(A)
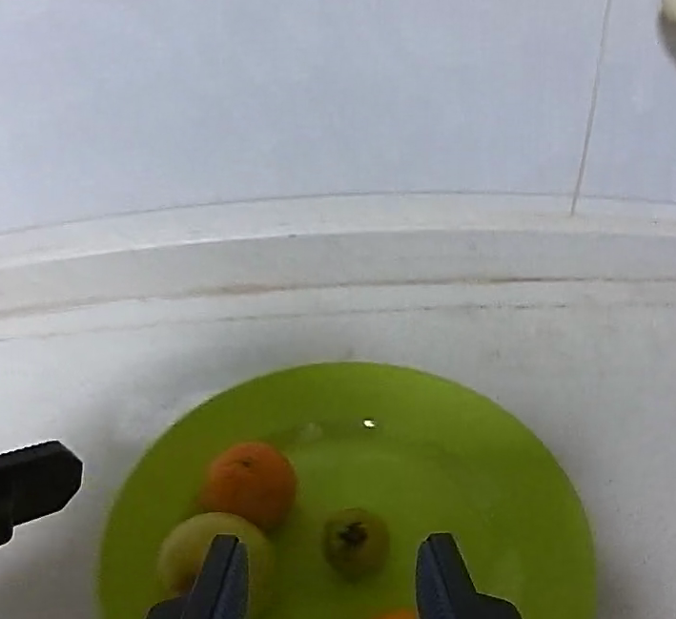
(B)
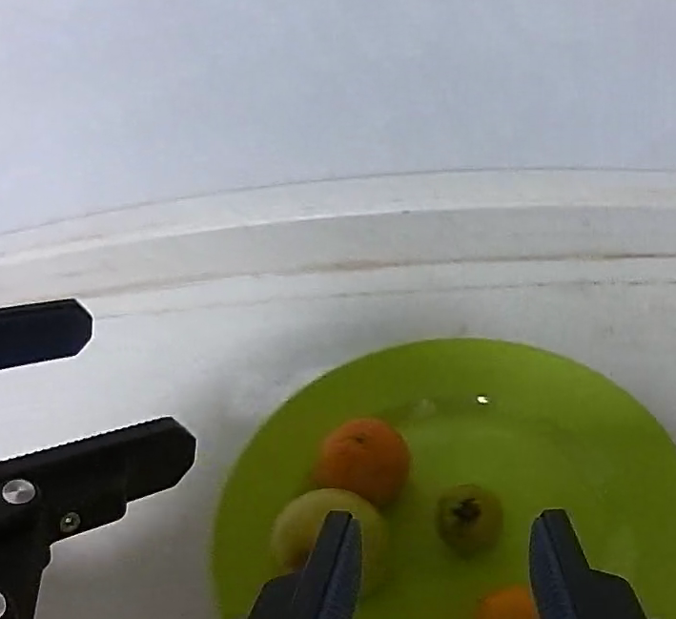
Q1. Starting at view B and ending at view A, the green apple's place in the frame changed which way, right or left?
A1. left

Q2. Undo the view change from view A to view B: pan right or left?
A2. right

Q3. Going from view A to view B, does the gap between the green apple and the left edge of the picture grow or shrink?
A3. grow

